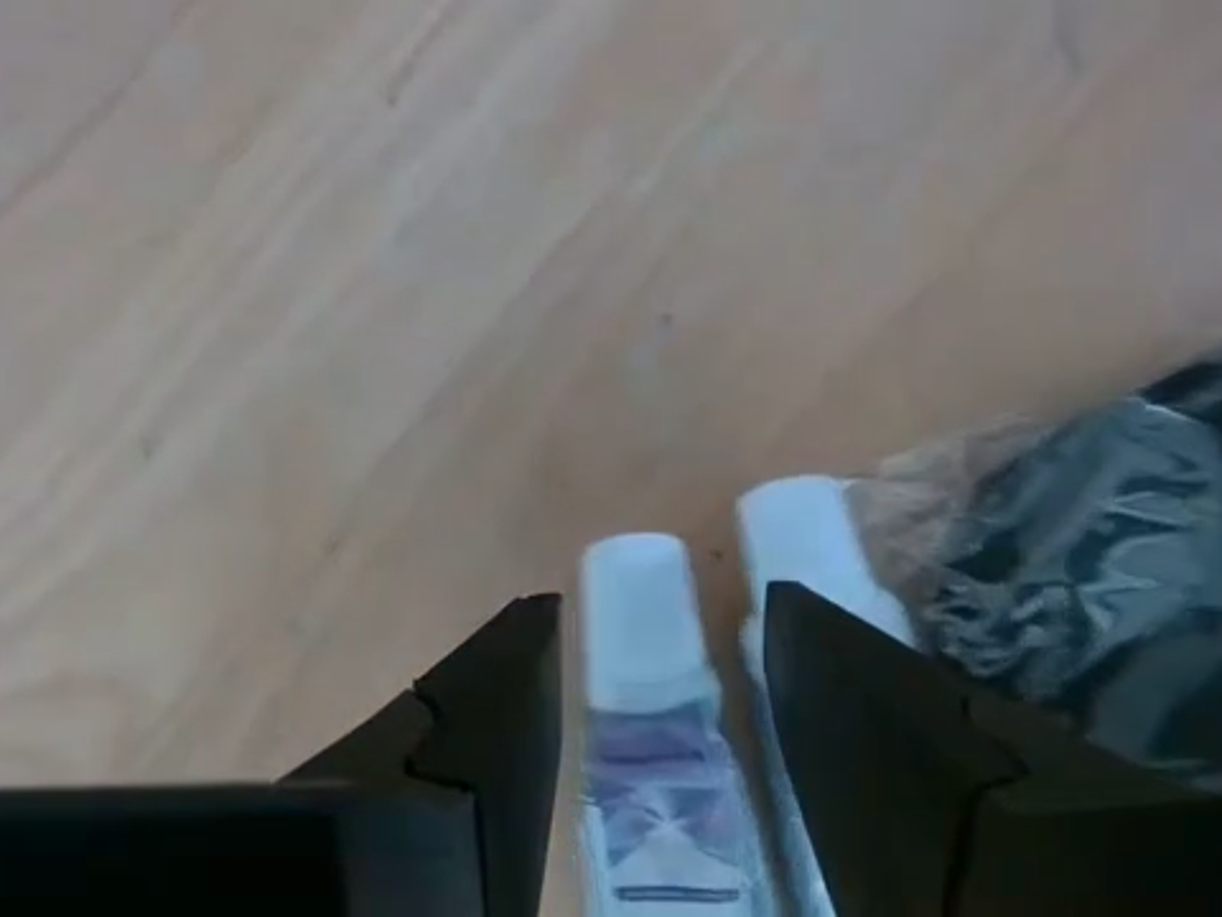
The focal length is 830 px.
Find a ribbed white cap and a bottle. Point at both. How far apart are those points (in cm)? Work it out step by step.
Ribbed white cap: pixel (653, 676), depth ≈ 11.6 cm
Bottle: pixel (668, 824), depth ≈ 11.9 cm
Difference in the image plane ≈ 2.2 cm
Depth difference = 11.9 − 11.6 = 0.3 cm
Distance = √(difference in the image plane² + depth difference²) = √(2.2² + 0.3²) = 2.2 cm
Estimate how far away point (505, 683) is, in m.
0.076
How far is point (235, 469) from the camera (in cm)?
12.8
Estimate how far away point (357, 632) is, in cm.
13.2
